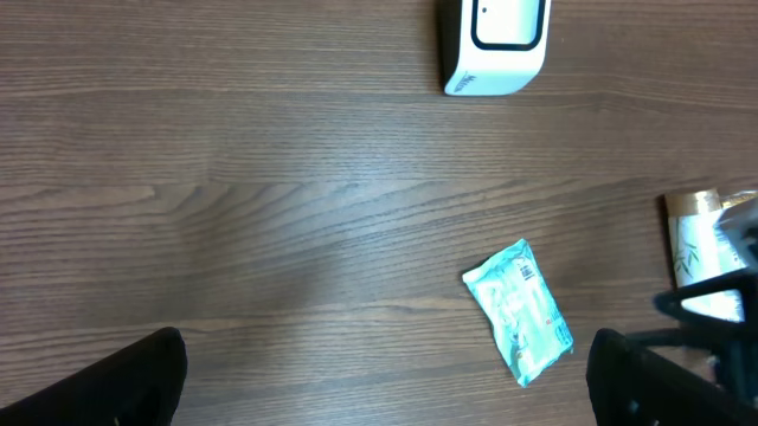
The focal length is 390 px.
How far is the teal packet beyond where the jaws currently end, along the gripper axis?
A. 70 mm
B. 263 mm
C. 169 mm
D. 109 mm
B
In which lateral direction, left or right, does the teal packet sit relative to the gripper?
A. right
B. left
A
